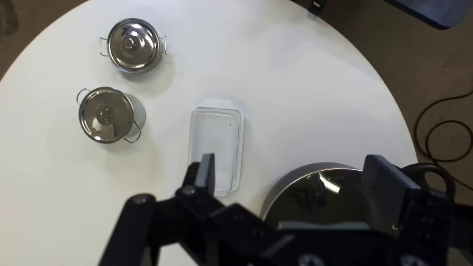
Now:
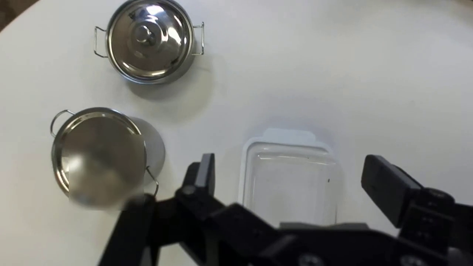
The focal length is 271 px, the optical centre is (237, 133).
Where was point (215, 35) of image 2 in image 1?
[174, 41]
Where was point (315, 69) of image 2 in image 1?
[234, 63]
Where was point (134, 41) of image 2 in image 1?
[124, 47]
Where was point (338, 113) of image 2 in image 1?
[247, 90]
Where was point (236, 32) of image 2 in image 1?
[187, 40]
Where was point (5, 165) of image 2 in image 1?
[43, 123]
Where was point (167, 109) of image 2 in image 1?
[146, 88]
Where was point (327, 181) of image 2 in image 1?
[238, 128]
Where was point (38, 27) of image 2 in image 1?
[61, 34]
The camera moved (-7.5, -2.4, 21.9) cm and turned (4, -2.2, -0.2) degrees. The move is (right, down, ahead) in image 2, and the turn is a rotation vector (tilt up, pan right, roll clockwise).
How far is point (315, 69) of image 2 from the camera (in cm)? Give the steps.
Same point in image 1: (234, 63)
Lens distortion: small
Corrected for the turn = (234, 63) rotated by (-4, 2.2, 0.2) degrees = (245, 83)
Shift in x = 245 − 315 = -70 px
Pixels from centre = 245 − 237 = 8 px
Depth = (focal length × move right − pixels from centre × move ahead) / shift = (271 × (-7.5) − 8 × 21.9) / (-70) = (-2032.5 − 175.2) / (-70) = -2207.7 / (-70) = 31.5 cm
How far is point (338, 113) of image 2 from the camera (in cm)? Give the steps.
Same point in image 1: (247, 90)
Lens distortion: small
Corrected for the turn = (247, 90) rotated by (-4, 2.2, 0.2) degrees = (257, 109)
Shift in x = 257 − 338 = -81 px
Pixels from centre = 257 − 237 = 20 px
Depth = (focal length × move right − pixels from centre × move ahead) / shift = (271 × (-7.5) − 20 × 21.9) / (-81) = (-2032.5 − 438) / (-81) = -2470.5 / (-81) = 30.5 cm
